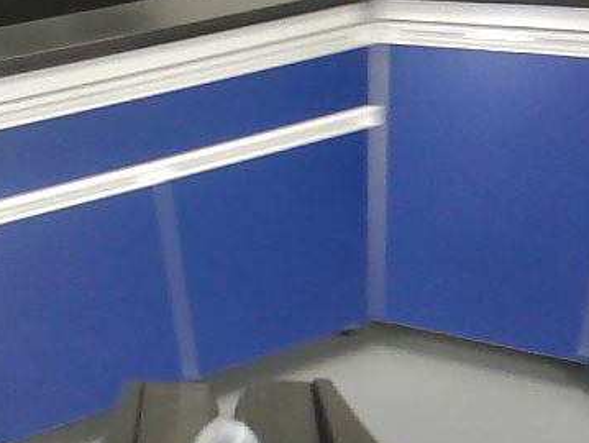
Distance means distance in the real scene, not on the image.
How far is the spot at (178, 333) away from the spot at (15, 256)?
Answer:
About 1.1ft.
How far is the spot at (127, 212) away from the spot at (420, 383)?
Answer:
About 2.2ft.
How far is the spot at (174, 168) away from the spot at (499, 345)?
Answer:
About 2.3ft.
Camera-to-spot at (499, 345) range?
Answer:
About 5.1ft.
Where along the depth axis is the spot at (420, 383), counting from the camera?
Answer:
About 5.2ft.
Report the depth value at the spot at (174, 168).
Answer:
About 4.1ft.
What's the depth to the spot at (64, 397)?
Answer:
About 4.6ft.
